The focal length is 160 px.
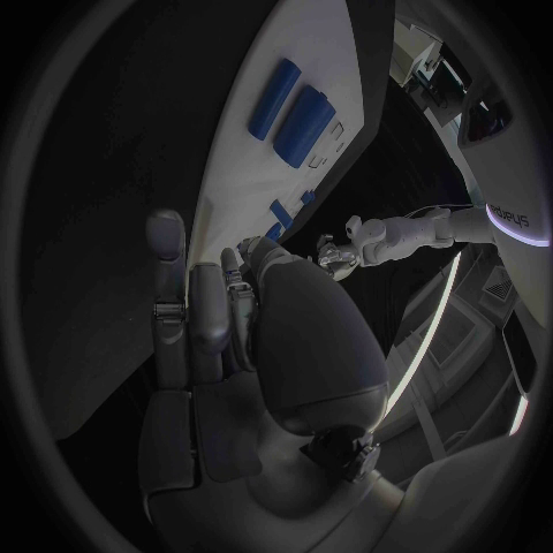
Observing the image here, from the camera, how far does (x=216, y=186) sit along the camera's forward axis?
0.11 meters

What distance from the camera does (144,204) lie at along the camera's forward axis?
0.07 m

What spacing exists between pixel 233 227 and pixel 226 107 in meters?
0.12

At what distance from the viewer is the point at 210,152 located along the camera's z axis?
85mm

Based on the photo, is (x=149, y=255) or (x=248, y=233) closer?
(x=149, y=255)

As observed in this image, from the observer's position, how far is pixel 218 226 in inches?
6.08

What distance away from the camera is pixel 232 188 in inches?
5.08

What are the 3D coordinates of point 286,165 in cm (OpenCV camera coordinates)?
(1.8, -11.1, 17.7)

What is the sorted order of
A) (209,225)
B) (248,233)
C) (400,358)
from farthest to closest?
(400,358)
(248,233)
(209,225)

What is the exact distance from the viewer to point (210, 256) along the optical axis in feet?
0.59

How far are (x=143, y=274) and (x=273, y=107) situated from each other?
146mm

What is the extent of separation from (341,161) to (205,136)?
1.583ft

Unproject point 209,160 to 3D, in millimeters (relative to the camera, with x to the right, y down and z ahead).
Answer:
(-42, -61, 88)

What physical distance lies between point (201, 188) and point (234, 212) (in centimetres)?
6.0

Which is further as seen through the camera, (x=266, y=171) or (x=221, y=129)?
(x=266, y=171)

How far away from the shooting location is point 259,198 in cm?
18.7

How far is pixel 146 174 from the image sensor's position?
0.200 ft
